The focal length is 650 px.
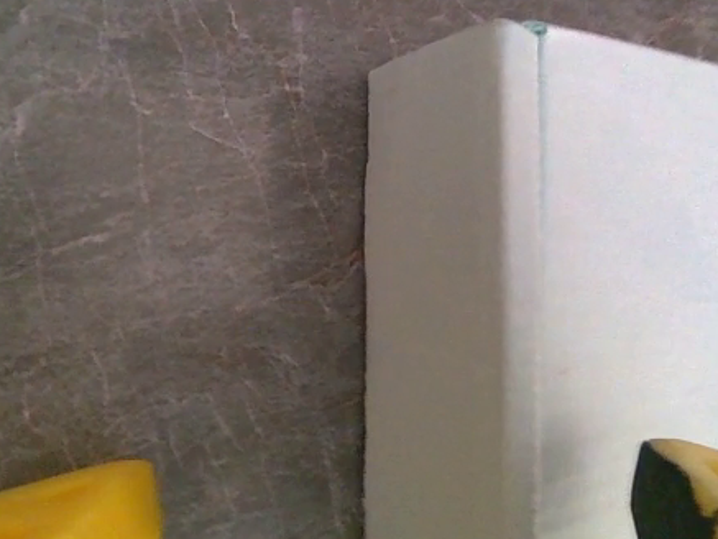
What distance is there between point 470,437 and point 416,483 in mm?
18

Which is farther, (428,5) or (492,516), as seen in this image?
(428,5)

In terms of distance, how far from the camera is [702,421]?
11.8 centimetres

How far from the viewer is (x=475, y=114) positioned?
9.4 centimetres

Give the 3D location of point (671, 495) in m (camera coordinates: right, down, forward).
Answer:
(0.039, 0.028, 0.080)

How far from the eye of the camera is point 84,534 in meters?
0.074

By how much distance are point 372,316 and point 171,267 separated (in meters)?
0.038

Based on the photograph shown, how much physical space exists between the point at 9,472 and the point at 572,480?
0.085m

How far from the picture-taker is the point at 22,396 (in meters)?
0.097

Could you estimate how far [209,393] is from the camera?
0.367ft

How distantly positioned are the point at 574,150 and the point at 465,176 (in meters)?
0.017

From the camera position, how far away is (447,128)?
10.1 cm

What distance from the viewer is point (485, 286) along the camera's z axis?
94mm

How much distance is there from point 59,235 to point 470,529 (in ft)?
0.249

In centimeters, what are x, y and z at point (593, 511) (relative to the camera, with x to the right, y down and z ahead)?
(3.8, 3.9, 10.4)

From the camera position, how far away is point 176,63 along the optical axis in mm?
105

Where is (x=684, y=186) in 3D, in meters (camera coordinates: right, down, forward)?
(0.058, -0.015, 0.111)

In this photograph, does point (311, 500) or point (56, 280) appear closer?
point (56, 280)

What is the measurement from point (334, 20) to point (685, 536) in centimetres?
9.9

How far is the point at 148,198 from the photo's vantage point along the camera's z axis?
0.342ft

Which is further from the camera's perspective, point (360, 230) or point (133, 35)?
point (360, 230)
